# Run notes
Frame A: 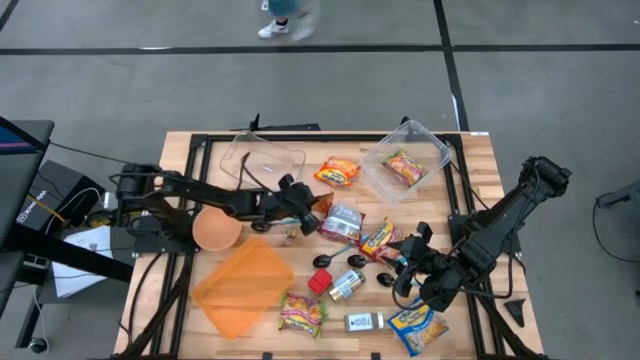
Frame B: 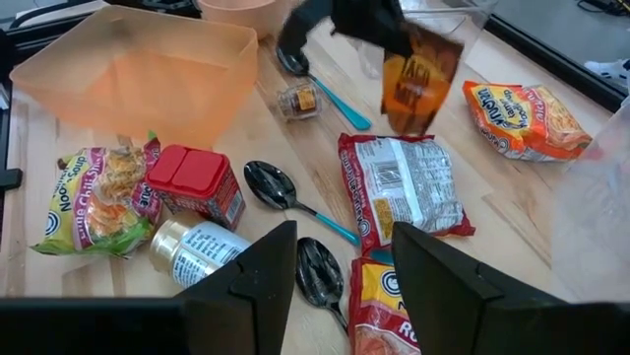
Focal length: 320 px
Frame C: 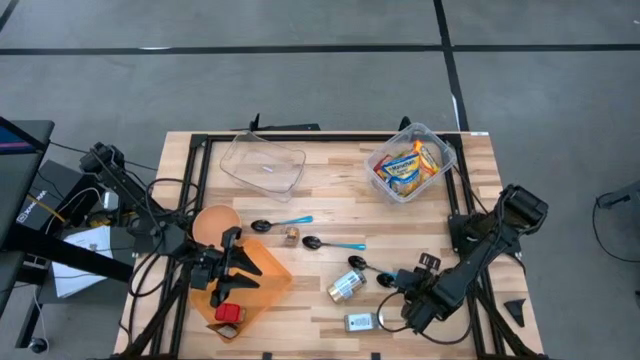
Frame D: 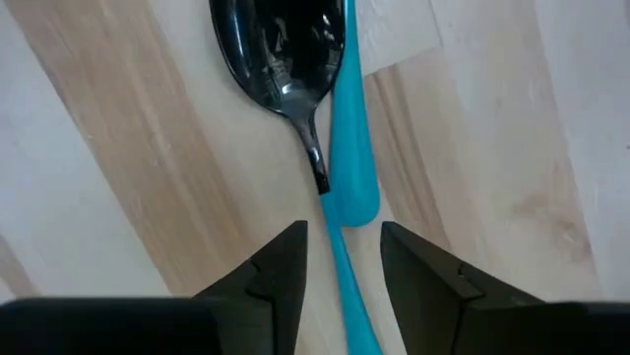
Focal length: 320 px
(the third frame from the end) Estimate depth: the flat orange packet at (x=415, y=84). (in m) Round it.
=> 0.33
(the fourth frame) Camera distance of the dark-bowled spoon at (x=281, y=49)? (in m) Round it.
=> 0.11
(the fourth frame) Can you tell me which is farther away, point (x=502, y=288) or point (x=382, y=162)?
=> point (x=382, y=162)
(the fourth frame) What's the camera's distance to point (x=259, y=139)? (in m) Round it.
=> 0.12
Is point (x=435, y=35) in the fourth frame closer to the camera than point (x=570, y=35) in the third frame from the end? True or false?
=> True
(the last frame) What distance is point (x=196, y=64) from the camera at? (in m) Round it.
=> 0.11
